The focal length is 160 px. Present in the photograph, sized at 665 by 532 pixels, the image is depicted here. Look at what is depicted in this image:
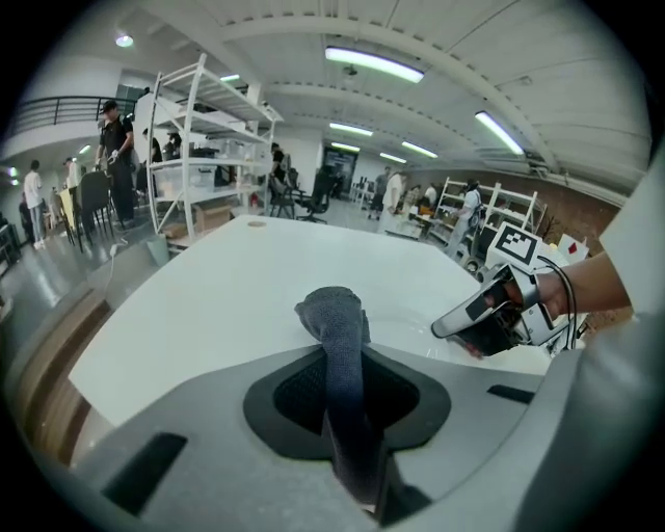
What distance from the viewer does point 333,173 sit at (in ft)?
8.367

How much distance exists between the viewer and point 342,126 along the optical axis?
12.229 ft

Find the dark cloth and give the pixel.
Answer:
(335, 313)

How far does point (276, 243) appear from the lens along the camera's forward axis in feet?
1.210

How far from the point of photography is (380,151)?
505.8cm

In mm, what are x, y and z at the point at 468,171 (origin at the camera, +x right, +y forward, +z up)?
(4242, 3818, 3069)

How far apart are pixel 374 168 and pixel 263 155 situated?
14.348ft

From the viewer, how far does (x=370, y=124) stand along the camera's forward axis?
378.2cm

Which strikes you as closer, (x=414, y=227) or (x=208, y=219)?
(x=208, y=219)

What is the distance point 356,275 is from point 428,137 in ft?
18.169

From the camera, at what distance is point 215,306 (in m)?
0.183

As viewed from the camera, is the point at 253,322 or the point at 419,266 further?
the point at 419,266

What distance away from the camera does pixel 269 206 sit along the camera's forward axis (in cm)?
314.6

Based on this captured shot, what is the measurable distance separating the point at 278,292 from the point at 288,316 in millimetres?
49

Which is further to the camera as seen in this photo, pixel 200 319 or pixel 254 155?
pixel 254 155

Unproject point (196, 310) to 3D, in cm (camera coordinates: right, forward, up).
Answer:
(-19.2, 16.7, -6.1)

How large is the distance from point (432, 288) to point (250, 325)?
1.218ft

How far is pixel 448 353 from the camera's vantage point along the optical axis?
0.584 feet
